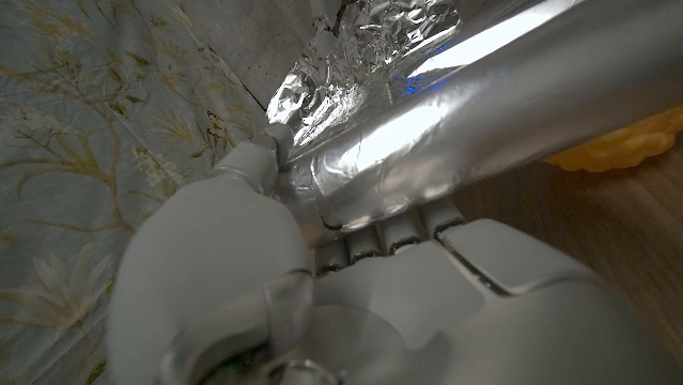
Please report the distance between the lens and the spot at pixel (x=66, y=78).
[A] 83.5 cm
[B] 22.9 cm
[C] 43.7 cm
C
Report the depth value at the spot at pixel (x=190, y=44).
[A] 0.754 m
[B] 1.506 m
A
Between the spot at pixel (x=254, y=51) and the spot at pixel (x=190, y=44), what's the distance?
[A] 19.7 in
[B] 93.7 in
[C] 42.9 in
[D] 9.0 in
D
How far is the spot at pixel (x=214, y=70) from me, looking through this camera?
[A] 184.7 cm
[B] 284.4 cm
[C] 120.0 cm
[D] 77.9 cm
D
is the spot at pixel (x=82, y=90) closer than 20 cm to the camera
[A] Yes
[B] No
B
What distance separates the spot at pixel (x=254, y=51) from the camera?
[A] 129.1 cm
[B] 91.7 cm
B
